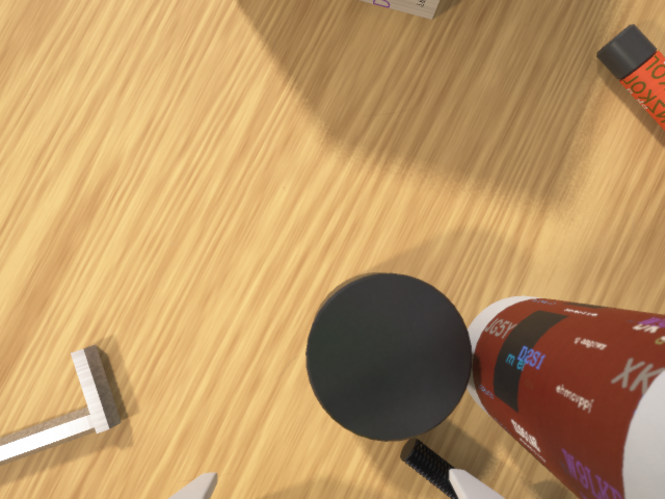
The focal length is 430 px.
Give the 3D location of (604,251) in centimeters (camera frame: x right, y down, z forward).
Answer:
(10.9, 0.1, 17.3)

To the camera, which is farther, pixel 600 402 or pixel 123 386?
pixel 123 386

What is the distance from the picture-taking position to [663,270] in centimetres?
17.3

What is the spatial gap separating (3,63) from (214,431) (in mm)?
170

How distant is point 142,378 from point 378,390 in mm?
95

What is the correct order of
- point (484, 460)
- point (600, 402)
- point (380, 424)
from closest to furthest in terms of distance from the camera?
point (600, 402)
point (380, 424)
point (484, 460)

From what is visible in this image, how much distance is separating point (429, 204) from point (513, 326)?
59 millimetres

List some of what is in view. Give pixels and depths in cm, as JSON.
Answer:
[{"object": "hex key", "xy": [71, 422], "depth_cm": 16.1}, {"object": "cylinder", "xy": [388, 356], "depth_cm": 13.8}, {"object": "bolt", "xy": [428, 465], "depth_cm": 15.6}]

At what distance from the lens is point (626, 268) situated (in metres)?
0.173

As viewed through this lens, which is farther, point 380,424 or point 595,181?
point 595,181

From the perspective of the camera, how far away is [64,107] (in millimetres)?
175

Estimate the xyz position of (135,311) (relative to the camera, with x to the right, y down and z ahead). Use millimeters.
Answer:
(-78, 24, 171)

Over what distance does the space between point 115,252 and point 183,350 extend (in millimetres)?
48

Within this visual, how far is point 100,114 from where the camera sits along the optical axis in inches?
6.87

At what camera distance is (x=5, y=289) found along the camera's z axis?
17.1 cm

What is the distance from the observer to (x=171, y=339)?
0.171 metres

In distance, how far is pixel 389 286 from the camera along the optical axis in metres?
0.139

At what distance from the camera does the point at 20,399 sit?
169 millimetres
